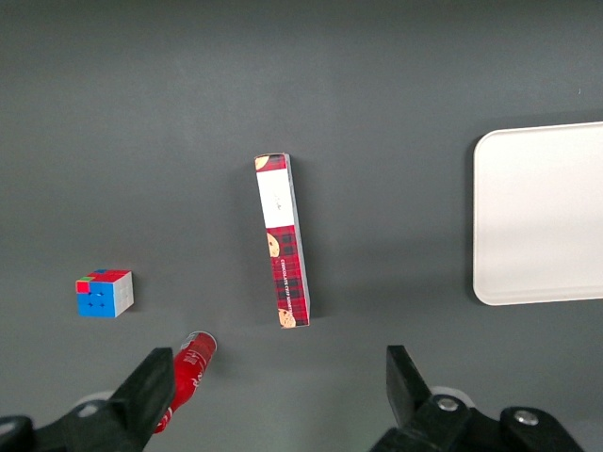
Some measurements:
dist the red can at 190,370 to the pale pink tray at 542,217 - 54.9 cm
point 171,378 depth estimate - 14.6 cm
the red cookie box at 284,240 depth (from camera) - 47.2 cm
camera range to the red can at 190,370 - 48.5 cm
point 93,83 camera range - 51.6 cm
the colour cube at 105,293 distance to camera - 51.9 cm
